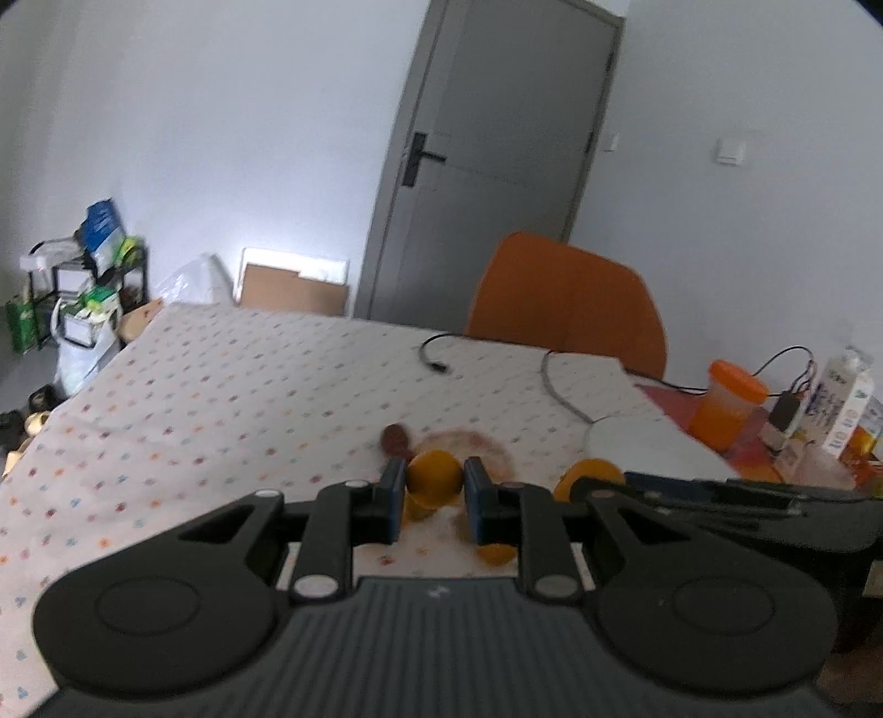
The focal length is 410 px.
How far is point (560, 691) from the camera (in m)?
0.037
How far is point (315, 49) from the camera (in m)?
1.229
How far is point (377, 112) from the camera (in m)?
1.411
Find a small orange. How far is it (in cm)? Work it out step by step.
Location: (434, 472)
Endpoints: (422, 453), (447, 503)
Span in the image = √((447 − 422)² + (503 − 453)²) = 56 px
True span ≈ 2.0 cm
Distance from the camera = focal length × true span / span in the image = 410 × 2.0 / 56 = 14.6 cm
